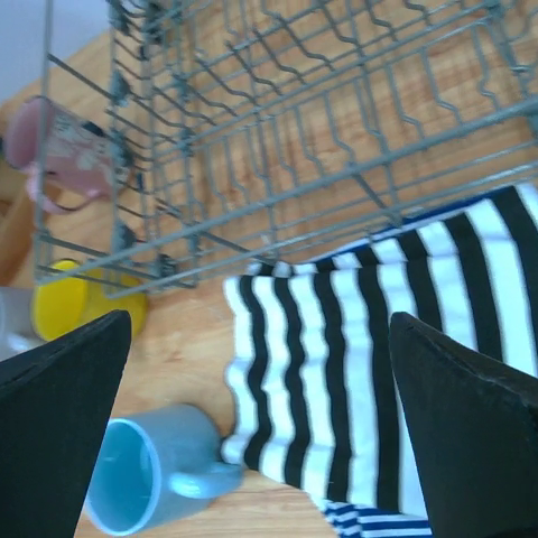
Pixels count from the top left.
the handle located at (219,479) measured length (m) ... 0.059
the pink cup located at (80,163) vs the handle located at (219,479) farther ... pink cup
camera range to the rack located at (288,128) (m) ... 0.451
